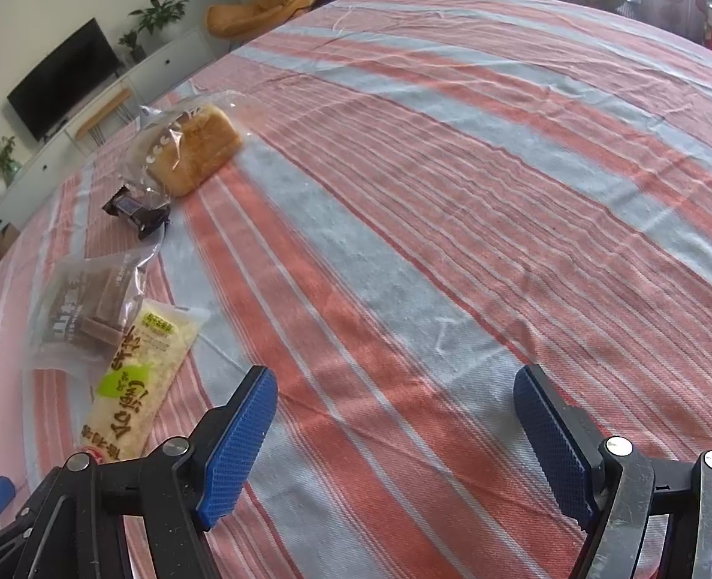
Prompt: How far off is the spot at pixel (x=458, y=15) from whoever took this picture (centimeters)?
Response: 33.9 cm.

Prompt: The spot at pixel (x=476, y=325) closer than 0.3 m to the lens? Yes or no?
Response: Yes.

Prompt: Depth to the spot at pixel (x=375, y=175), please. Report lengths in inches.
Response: 8.1 in.

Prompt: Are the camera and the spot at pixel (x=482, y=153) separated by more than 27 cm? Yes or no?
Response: No.

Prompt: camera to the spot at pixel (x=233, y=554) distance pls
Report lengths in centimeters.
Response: 11.3 cm.

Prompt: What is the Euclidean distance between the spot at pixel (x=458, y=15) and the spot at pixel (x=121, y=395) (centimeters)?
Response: 48.2 cm.

